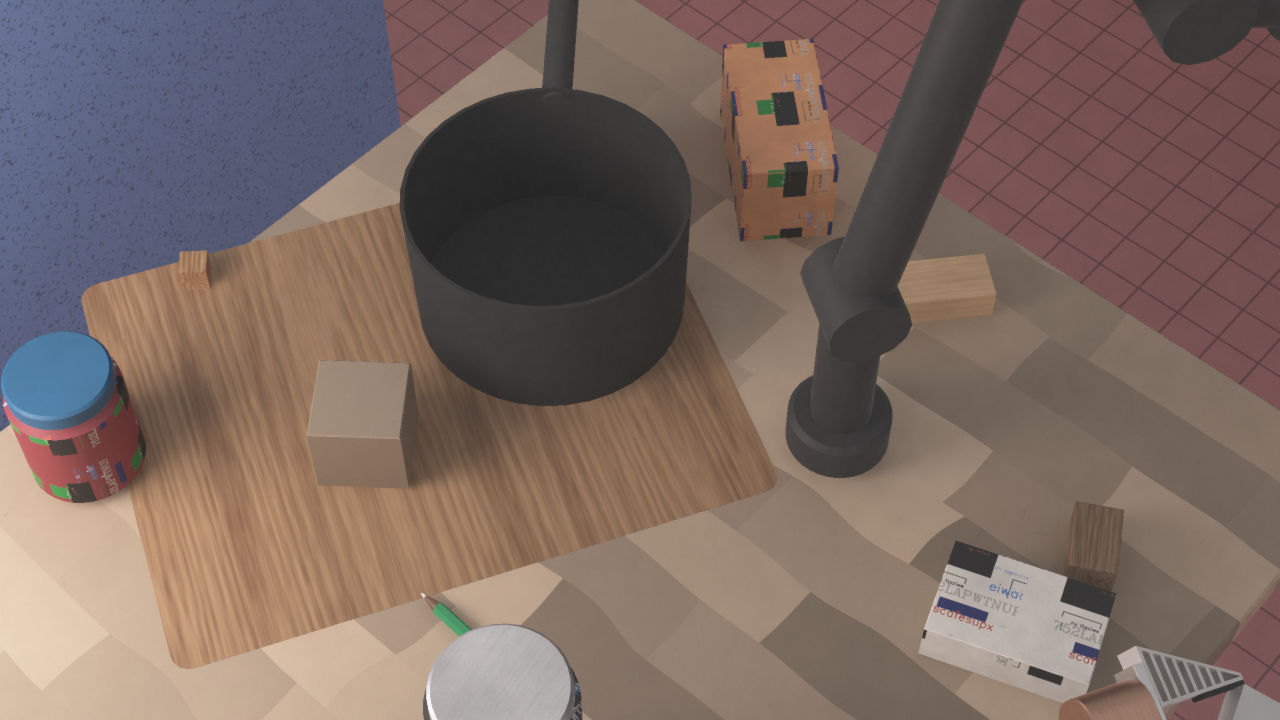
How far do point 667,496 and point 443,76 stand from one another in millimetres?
1386

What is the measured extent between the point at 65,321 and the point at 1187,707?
3.927 ft

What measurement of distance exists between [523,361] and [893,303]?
0.892 ft

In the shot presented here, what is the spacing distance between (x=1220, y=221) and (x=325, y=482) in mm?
1484

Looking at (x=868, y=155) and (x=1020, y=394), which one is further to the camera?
(x=868, y=155)

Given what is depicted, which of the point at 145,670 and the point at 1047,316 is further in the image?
the point at 1047,316

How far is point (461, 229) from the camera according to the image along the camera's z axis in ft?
5.00

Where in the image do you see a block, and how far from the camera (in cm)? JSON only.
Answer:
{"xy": [363, 424], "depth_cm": 134.9}

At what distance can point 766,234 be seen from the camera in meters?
1.52

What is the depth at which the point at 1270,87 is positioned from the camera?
2.65 meters

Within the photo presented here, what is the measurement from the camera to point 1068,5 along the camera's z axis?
107.94 inches

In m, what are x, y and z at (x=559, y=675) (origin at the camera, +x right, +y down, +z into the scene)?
(-0.045, 0.176, 1.139)

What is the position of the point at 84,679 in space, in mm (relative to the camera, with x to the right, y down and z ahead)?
(-356, 205, 1308)

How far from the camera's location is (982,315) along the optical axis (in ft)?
4.86

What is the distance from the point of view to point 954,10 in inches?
42.90

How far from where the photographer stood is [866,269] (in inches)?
48.84

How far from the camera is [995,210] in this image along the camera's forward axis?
8.299ft

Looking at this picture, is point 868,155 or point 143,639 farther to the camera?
point 868,155
